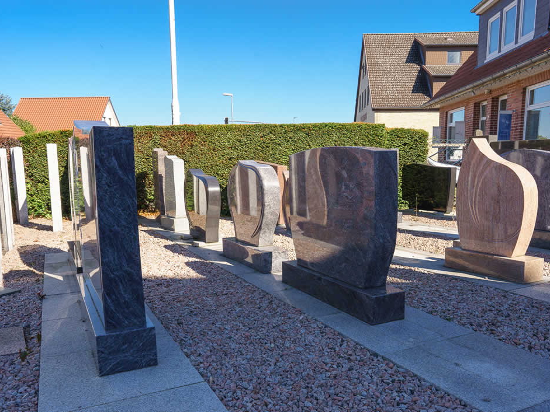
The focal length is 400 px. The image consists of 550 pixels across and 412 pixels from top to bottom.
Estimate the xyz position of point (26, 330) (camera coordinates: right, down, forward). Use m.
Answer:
(-2.26, 1.13, 3.72)

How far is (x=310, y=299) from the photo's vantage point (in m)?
4.48

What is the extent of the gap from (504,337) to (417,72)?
26057mm

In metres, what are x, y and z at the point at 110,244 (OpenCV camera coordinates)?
(-1.15, 0.27, 2.84)

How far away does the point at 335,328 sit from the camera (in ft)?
11.9

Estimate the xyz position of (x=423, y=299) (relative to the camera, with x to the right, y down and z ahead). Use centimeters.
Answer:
(165, 104, 442)

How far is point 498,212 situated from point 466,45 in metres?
24.7

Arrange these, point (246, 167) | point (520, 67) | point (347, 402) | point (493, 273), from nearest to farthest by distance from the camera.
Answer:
point (347, 402) < point (493, 273) < point (246, 167) < point (520, 67)

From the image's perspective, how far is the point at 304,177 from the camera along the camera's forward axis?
15.5 ft

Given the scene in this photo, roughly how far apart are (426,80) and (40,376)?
27.2 m

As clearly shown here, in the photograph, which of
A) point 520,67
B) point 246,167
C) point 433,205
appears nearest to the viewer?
point 246,167

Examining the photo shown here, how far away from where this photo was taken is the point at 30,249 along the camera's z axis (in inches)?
295

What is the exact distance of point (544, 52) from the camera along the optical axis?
947 centimetres

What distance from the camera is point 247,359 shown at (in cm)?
308

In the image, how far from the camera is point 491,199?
17.0 feet

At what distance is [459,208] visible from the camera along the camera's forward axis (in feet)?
18.9

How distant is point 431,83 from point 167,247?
2245 cm

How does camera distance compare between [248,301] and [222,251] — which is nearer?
[248,301]

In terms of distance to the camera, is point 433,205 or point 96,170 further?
point 433,205

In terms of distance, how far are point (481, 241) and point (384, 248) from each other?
2.42 metres

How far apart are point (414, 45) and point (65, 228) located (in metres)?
25.6

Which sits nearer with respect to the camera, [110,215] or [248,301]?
[110,215]

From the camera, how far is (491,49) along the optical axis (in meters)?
14.1
